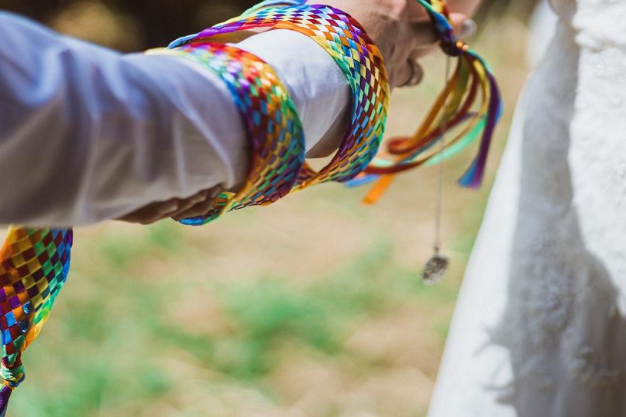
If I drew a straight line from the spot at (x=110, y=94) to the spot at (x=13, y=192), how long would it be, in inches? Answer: Looks like 2.7 inches.
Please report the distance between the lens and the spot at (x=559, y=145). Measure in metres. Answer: Its depth is about 1.098 metres.
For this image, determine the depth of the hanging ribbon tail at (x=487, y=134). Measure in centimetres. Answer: It's roughly 107.1 centimetres from the lens.
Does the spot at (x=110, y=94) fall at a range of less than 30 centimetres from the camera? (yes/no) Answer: No.
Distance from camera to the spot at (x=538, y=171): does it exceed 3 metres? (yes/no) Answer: No.
